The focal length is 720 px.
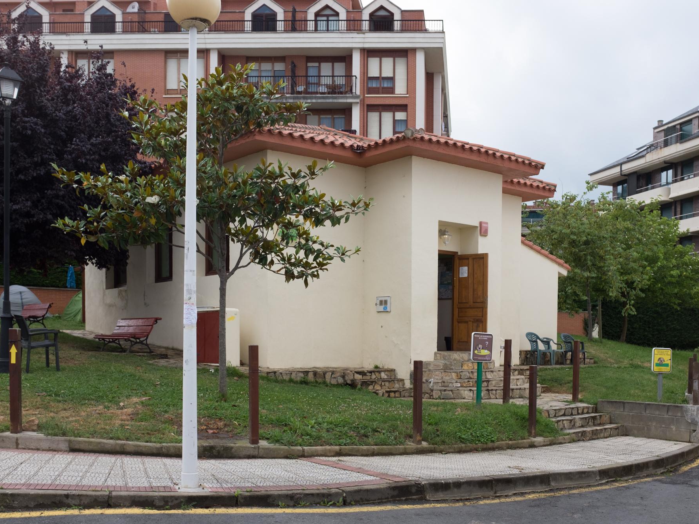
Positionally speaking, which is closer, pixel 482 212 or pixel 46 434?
pixel 46 434

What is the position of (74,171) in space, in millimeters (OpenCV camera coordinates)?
(-4014, -1325, 10424)

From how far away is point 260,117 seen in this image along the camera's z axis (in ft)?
35.0

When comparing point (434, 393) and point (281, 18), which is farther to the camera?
point (281, 18)

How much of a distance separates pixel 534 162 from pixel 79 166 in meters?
9.93

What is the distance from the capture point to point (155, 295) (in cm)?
1834

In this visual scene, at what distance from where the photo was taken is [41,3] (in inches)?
1844

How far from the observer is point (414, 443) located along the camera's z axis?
920 centimetres

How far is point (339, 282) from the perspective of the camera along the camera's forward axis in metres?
15.4

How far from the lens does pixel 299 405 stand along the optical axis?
34.1ft

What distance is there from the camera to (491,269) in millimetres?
15829

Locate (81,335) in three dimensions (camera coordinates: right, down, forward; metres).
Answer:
(-7.69, 2.10, 20.54)

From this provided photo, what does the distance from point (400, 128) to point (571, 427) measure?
94.9 ft

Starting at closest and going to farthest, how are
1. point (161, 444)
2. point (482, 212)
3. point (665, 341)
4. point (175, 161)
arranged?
point (161, 444) < point (175, 161) < point (482, 212) < point (665, 341)

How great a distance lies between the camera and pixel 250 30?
40.5 m

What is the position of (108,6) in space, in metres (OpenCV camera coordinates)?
(-14.08, -14.93, 41.80)

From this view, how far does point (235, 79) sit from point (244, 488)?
6.02 metres

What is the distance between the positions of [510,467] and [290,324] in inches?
274

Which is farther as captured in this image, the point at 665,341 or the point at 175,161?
the point at 665,341

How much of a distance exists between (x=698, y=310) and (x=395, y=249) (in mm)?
23506

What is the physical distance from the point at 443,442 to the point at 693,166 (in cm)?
4667

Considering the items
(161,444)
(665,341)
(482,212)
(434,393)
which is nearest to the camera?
(161,444)

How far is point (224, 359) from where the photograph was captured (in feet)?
33.5
